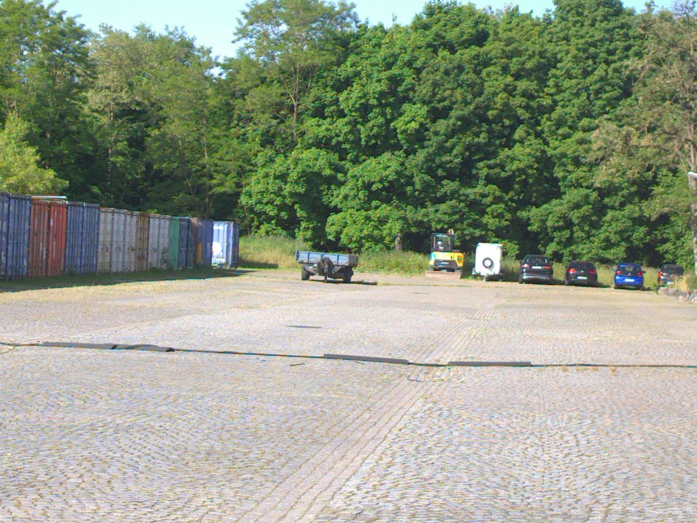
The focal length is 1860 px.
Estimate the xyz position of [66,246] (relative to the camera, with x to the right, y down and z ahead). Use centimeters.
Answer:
(-926, -50, 6068)

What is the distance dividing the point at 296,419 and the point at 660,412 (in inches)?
174

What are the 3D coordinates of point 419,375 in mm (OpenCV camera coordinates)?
(945, 1504, 24771)

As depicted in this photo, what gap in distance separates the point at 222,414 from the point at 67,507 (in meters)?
6.22

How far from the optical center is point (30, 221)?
5594cm

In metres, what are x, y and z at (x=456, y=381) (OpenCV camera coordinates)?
(1.40, 1.54, 24.10)

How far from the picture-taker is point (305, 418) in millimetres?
16972

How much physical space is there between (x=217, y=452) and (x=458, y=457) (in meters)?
1.91

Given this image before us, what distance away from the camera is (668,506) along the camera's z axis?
11.7 metres

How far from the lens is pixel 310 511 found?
36.3 feet

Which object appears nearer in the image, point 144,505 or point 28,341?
point 144,505

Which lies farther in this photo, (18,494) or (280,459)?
(280,459)

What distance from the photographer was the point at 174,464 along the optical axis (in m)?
12.7

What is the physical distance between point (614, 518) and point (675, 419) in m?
7.55

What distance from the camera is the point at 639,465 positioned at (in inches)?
554

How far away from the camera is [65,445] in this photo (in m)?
13.3

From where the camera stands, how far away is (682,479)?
43.2ft

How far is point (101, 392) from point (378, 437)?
356 cm

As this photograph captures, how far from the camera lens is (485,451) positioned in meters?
14.9

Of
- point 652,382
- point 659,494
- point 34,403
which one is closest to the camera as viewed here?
point 659,494

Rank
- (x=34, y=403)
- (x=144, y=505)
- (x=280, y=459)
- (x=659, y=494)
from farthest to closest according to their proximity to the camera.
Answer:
(x=34, y=403)
(x=280, y=459)
(x=659, y=494)
(x=144, y=505)

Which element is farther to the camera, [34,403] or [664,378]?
[664,378]

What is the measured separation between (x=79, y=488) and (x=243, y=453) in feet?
8.88
